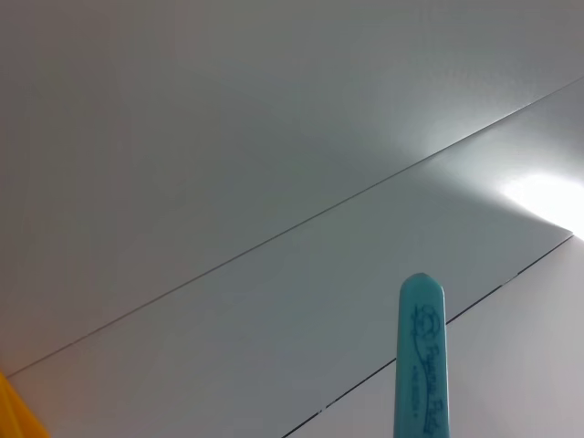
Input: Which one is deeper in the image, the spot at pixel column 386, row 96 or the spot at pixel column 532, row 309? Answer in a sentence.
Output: The spot at pixel column 532, row 309 is the farther one.
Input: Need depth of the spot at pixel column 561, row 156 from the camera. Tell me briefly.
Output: 870 mm from the camera.
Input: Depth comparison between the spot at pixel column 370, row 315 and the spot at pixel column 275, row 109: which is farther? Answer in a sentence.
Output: The farther one is the spot at pixel column 370, row 315.
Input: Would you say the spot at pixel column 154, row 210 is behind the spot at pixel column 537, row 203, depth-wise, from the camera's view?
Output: No.
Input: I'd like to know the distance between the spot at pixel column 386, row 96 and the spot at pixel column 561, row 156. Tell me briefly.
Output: 452 mm or so.
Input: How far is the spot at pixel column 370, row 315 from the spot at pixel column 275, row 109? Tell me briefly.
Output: Around 415 mm.
